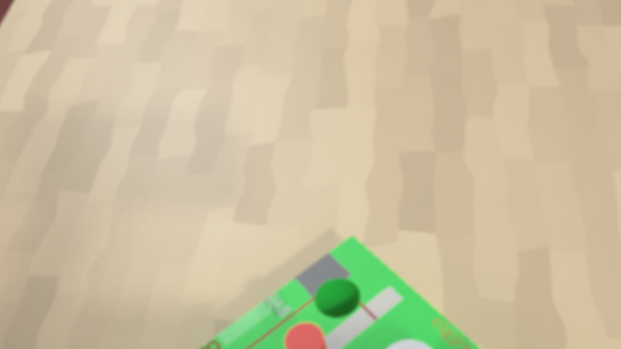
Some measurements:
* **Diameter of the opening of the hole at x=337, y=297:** 14 millimeters
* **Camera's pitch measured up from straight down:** 43 deg
